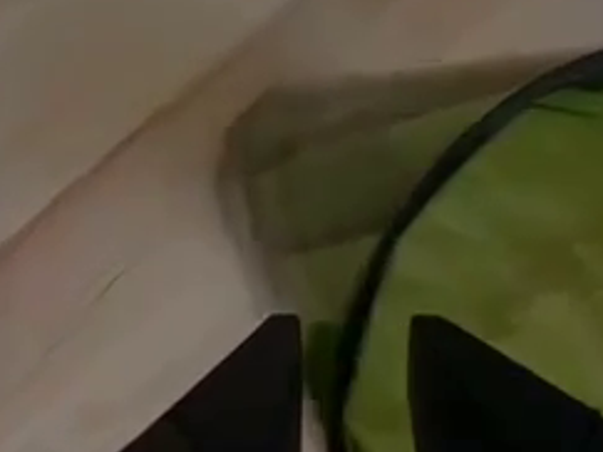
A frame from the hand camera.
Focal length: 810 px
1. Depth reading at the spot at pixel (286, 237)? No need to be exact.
Roughly 26 centimetres.
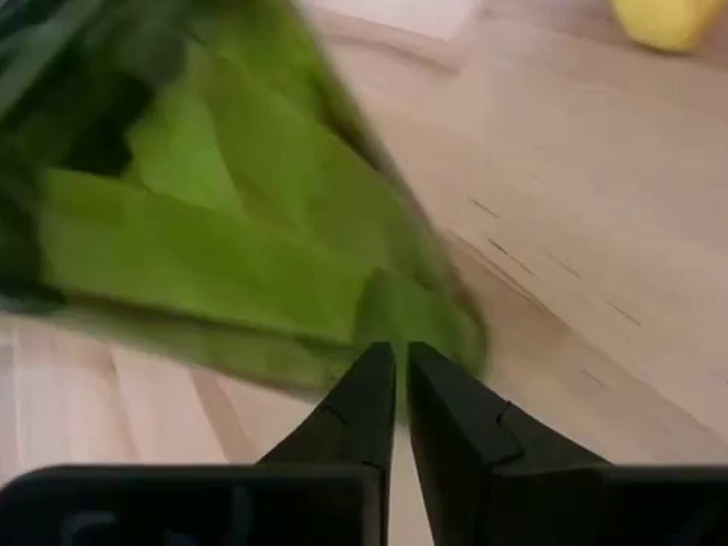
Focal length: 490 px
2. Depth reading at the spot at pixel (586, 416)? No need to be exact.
Roughly 15 centimetres.
